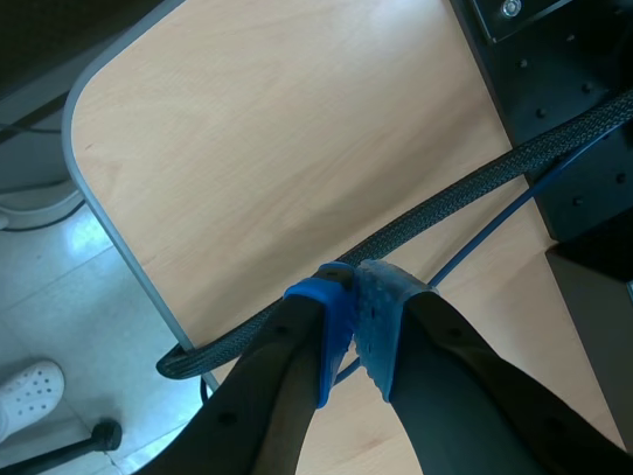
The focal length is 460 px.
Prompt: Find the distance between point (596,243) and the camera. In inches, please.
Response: Its depth is about 10.8 inches.

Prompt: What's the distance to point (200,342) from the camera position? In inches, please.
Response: Roughly 11.6 inches.

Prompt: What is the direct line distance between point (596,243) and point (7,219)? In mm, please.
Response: They're about 1049 millimetres apart.

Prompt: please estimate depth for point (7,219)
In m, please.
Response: Close to 0.942 metres.

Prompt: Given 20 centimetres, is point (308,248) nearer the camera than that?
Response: No.

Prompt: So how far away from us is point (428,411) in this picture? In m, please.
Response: Around 0.091 metres.

